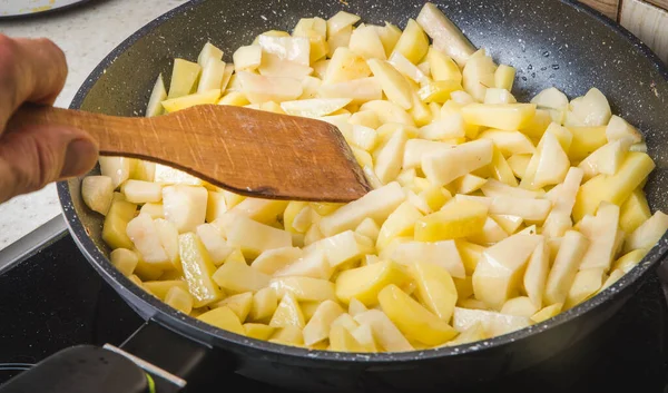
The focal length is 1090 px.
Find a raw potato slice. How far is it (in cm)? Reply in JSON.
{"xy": [364, 209], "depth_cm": 49.7}
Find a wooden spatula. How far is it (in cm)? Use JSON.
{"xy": [227, 148], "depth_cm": 47.5}
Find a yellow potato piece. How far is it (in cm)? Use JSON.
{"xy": [612, 185], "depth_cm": 49.4}
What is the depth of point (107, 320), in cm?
49.2
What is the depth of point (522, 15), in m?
0.569
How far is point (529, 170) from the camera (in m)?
0.520
